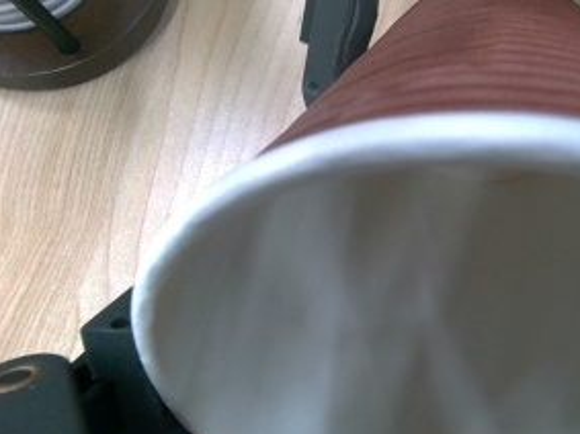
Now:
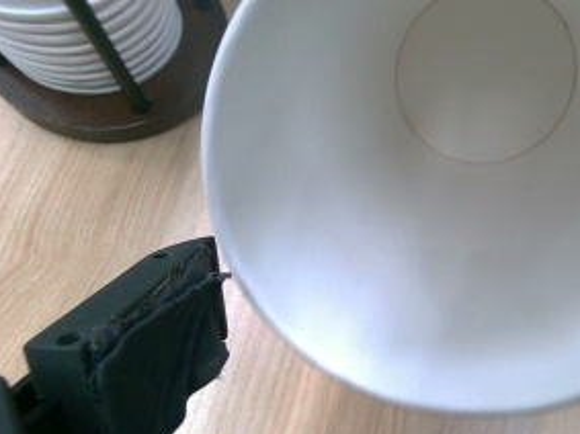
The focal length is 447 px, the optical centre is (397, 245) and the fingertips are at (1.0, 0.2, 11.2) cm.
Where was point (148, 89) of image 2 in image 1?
[73, 22]
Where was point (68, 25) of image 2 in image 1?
out of view
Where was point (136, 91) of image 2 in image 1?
[58, 26]
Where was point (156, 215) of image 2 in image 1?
[105, 175]
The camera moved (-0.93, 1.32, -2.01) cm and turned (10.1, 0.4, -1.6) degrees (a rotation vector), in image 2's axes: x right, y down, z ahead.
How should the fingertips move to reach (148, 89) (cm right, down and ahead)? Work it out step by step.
Same point in image 1: (73, 22)
Lens distortion: small
Without the rotation = (73, 22) rotated by (-10.1, -0.4, 1.6) degrees = (96, 104)
Disparity in x = 96 - 148 = -52 px
Pixels from centre = 96 - 397 = -301 px
Depth = (focal length * move right - pixels from centre * move ahead) / disparity = (447 * (-0.93) - (-301) * (-2.01)) / (-52) = (-415.71 - 605.01) / (-52) = -1020.72 / (-52) = 19.6 cm
Right of the camera: about -11.0 cm
Down from the camera: about -7.0 cm
Offset = (right, down, depth) - fingertips = (-11.0, -7.0, 19.6) - (1.0, 0.2, 11.2) = (-12.0, -7.2, 8.4) cm
Between the fingers? no
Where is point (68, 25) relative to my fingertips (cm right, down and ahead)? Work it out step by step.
Same point in image 1: out of view, so can't triangulate
Depth by eye: about 16.2 cm
Right of the camera: about -12.1 cm
Down from the camera: about -8.1 cm
Offset = (right, down, depth) - fingertips = (-12.1, -8.1, 16.2) - (1.0, 0.2, 11.2) = (-13.1, -8.3, 5.0) cm
Between the fingers? no
